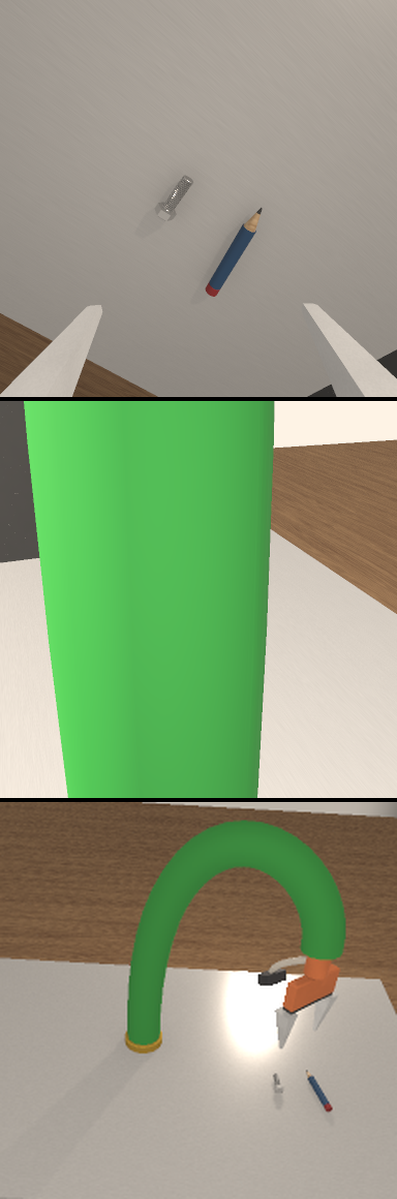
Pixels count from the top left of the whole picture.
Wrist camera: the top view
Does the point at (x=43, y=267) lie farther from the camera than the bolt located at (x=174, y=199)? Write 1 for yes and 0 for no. 1
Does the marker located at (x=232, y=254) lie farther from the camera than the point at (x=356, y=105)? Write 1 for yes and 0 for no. 1
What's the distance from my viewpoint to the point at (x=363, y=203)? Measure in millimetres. 231 millimetres
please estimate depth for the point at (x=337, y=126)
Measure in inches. 8.0 inches
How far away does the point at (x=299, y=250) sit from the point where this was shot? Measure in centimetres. 25.5 centimetres
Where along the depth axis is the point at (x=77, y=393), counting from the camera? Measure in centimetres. 162.8 centimetres
